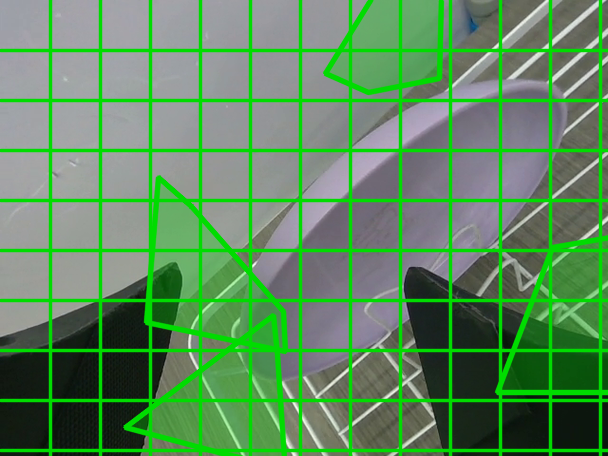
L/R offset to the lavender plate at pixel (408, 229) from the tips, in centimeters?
right 6.2cm
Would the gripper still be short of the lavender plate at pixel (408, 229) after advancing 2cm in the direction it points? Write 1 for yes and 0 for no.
1
